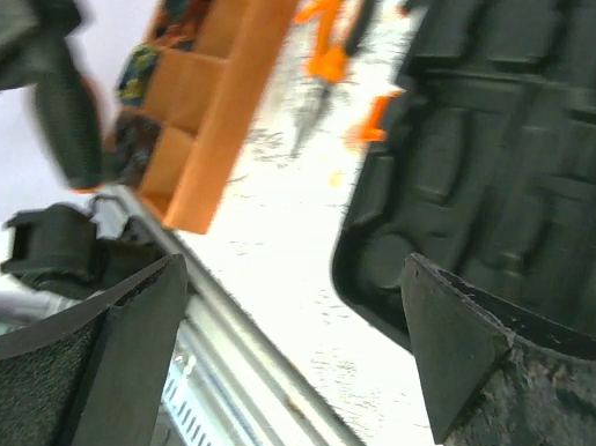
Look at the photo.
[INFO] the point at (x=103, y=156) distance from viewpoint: 8.3in
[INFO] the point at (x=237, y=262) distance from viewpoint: 16.9in
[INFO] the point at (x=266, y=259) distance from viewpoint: 15.8in
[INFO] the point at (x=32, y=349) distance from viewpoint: 2.8in
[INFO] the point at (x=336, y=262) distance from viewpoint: 11.9in
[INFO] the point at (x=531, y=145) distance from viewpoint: 9.8in
